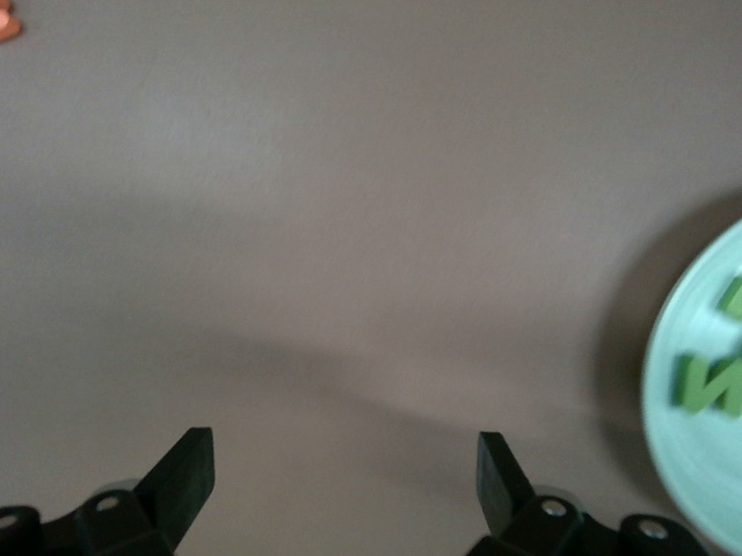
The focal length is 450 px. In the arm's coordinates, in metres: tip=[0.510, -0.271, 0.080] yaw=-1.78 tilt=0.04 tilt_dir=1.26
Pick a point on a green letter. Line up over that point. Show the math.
Green letter: at (704, 382)
Spot straight below the gripper: (362, 382)
Gap right in the picture ≈ 0.175 m
Gap up in the picture ≈ 0.003 m
Picture right, in the arm's axes = (cos(yaw), sin(yaw)) = (cos(-1.78), sin(-1.78)) = (-0.208, -0.978)
Picture up, in the arm's axes = (-sin(yaw), cos(yaw)) = (0.978, -0.208)
Move = gap right × picture right + gap up × picture up = 0.175 × (-0.208, -0.978) + 0.003 × (0.978, -0.208) = (-0.033, -0.172) m
New position = tip + move = (0.510, -0.271) + (-0.033, -0.172) = (0.477, -0.443) m
Length of the move = √((-0.033)² + (-0.172)²) = 0.175 m
Lined up to begin with (within 0.02 m)? 0.175 ≥ 0.02, so no
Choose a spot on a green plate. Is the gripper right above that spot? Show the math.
Green plate: at (693, 446)
Spot straight below the gripper: (362, 382)
Gap right in the picture ≈ 0.174 m
Gap up in the picture ≈ -0.033 m
Picture right, in the arm's axes = (cos(yaw), sin(yaw)) = (cos(-1.78), sin(-1.78)) = (-0.208, -0.978)
Picture up, in the arm's axes = (-sin(yaw), cos(yaw)) = (0.978, -0.208)
Move = gap right × picture right + gap up × picture up = 0.174 × (-0.208, -0.978) + (-0.033) × (0.978, -0.208) = (-0.068, -0.163) m
New position = tip + move = (0.510, -0.271) + (-0.068, -0.163) = (0.442, -0.434) m
Length of the move = √((-0.068)² + (-0.163)²) = 0.177 m
Lined up (within 0.02 m)? 0.177 ≥ 0.02, so no
